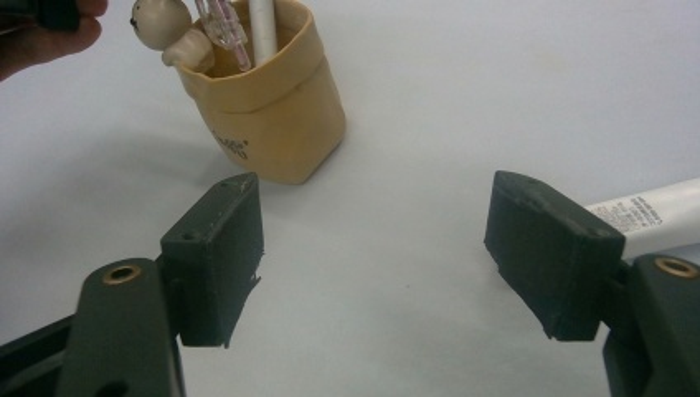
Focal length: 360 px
Which one is more in the foreground, the surface at <575, 207> or the surface at <184, 70>?
The surface at <575, 207>.

Depth to the cup at <276, 116>, please. No need to be exact.
17 centimetres.

Work out how far the surface at <628, 273> is from the camera's viewpoint. No need to be exact.
7 centimetres.

The surface at <316, 336> closer than 10 centimetres to the lens?
No.

Check whether the distance from the camera to the surface at <639, 118> exceeds 32 centimetres.
No.

What's the distance to the surface at <35, 45> from the camera position? No need to be exact.
17 centimetres.

